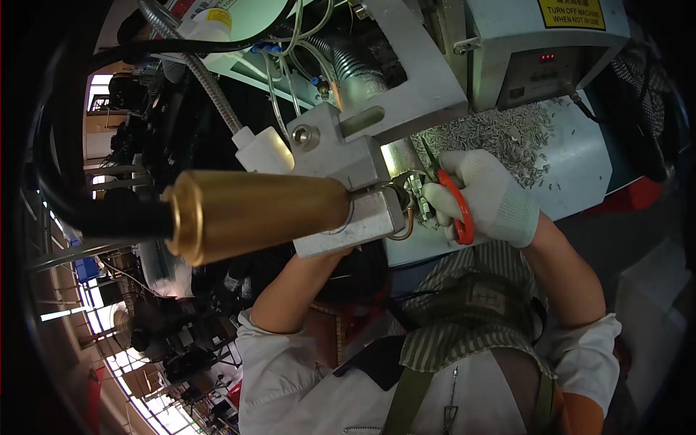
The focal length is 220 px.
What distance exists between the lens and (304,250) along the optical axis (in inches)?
9.36

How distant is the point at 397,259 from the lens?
288 mm

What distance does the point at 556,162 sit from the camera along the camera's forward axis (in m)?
0.18

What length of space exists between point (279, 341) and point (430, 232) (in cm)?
25.2

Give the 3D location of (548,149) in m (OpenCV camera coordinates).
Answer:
(0.222, -0.083, 0.185)

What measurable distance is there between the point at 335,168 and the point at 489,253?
431 mm

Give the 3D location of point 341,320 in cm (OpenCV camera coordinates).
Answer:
(-6.6, 33.2, 67.5)

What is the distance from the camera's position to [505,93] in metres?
0.17

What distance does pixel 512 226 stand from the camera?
6.05 inches

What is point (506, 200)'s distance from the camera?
155mm

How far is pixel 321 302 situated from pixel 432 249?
1.716 feet

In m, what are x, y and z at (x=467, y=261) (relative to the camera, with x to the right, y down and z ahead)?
(0.213, 0.085, 0.405)

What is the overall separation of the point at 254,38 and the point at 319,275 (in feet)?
0.79

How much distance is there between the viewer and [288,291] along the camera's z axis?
262 millimetres

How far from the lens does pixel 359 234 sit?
233mm

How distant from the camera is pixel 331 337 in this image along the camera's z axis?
0.70 m
